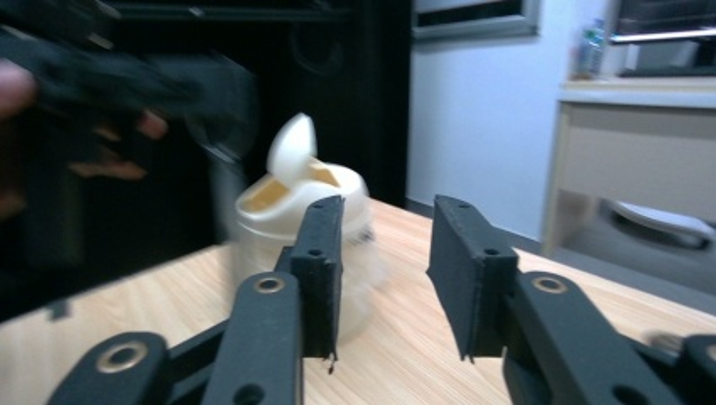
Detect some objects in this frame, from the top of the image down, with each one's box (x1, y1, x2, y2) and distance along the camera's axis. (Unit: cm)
- clear bottle: [574, 19, 605, 79]; 134.2 cm
- white desk: [542, 79, 716, 255]; 122.5 cm
- white plastic canister: [233, 115, 385, 341]; 32.7 cm

